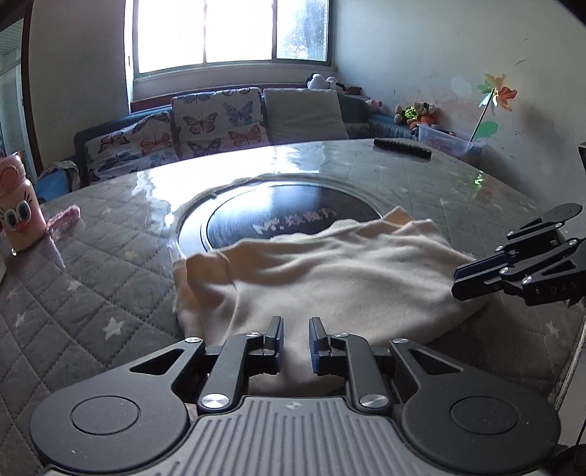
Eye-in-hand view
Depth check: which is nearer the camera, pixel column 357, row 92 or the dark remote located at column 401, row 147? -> The dark remote located at column 401, row 147
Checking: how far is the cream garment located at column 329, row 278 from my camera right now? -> 22.2 centimetres
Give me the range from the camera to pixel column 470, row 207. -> 40.4 centimetres
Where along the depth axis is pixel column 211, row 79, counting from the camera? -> 208.1 centimetres
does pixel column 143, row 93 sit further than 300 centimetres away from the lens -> No
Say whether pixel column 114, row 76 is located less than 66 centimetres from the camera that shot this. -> No
